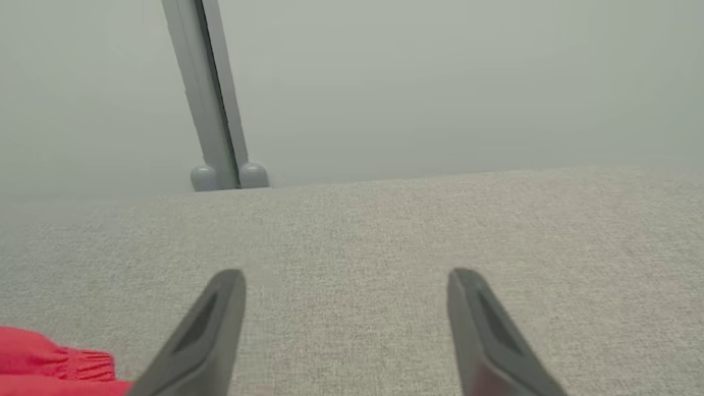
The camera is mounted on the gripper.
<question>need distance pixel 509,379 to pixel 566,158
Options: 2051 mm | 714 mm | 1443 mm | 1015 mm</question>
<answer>714 mm</answer>
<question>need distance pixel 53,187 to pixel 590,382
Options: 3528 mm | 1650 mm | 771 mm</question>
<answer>771 mm</answer>
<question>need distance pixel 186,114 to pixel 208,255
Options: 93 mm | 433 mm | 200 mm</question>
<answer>433 mm</answer>
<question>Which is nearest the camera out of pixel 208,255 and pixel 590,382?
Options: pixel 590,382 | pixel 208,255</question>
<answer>pixel 590,382</answer>
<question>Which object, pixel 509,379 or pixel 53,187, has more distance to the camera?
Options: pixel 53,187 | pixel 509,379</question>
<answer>pixel 53,187</answer>
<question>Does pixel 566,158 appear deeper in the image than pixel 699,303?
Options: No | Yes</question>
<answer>Yes</answer>
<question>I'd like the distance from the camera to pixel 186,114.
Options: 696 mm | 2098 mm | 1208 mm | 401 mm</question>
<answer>696 mm</answer>
